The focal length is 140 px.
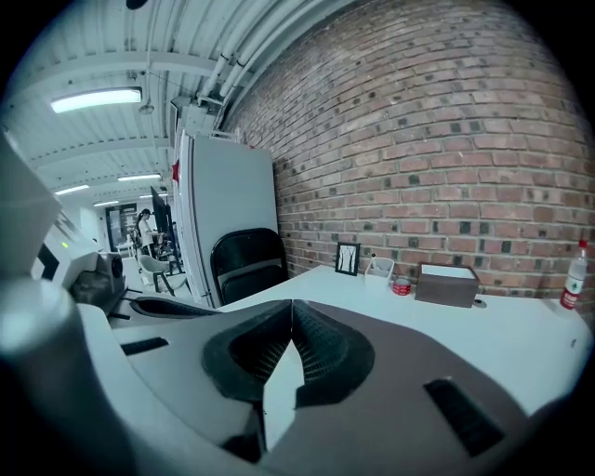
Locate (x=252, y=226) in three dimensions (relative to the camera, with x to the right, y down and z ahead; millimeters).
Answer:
(-251, -42, 796)

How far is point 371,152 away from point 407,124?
0.616 ft

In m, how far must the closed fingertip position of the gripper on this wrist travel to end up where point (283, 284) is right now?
0.520

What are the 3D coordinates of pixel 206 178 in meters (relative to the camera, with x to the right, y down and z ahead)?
(-0.443, -0.278, 0.608)

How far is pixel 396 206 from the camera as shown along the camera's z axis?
0.474 meters

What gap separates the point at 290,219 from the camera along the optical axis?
935 mm

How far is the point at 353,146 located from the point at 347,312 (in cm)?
68.6

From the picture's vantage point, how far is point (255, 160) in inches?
30.91

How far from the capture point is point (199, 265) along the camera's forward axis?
60.1 cm

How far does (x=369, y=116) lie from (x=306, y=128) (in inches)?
14.84

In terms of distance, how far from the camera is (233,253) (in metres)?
0.682

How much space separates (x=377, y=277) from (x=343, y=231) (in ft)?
0.914

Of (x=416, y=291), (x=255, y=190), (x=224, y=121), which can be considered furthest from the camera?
(x=224, y=121)

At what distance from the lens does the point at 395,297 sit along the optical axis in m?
0.400

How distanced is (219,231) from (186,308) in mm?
646

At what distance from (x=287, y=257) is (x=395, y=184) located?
807mm

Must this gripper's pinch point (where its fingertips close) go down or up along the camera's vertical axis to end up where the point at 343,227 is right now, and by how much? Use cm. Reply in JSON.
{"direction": "up", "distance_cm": 8.4}

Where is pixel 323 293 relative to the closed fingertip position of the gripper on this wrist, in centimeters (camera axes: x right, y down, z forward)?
(11.5, 17.3, 39.4)

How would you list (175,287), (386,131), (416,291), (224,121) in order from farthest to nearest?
1. (224,121)
2. (175,287)
3. (386,131)
4. (416,291)

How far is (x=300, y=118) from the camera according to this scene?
2.384 feet

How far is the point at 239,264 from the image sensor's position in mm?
699

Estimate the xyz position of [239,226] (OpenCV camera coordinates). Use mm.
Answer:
(-310, -40, 744)

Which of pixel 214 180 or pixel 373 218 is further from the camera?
pixel 214 180

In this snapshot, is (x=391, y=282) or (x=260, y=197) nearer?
(x=391, y=282)

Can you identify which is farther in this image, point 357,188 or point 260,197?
point 260,197

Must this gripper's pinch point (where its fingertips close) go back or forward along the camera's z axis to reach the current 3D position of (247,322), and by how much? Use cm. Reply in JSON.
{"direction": "back", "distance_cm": 3.9}

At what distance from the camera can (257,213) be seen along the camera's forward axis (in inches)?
32.06
